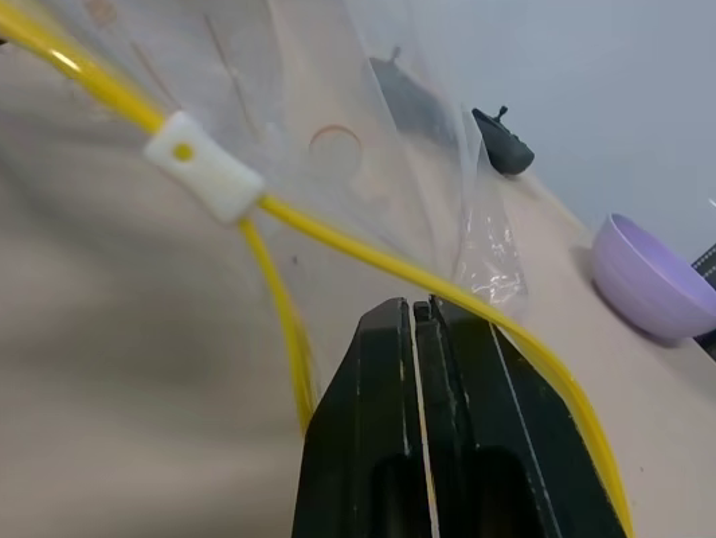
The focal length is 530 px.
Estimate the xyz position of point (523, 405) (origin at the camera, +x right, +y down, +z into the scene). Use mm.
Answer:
(20, 17, 64)

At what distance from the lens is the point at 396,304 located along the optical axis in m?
0.089

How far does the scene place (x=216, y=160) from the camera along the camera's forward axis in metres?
0.068

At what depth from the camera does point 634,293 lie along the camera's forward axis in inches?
16.76

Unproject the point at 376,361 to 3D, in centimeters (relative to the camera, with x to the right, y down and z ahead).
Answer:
(0.3, 1.3, 7.3)

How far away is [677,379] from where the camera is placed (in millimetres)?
431

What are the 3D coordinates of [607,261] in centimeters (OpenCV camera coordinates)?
(21.3, -0.6, 44.4)

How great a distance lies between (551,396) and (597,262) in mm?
433

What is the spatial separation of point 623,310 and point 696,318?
2.13 inches

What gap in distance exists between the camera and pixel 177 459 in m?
0.141

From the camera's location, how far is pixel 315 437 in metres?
0.066

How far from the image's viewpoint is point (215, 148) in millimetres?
68

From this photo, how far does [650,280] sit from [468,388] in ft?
1.345

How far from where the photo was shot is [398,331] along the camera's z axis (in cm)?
7.9

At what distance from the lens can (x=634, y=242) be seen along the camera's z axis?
1.582 ft

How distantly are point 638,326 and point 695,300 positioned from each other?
2.06 inches
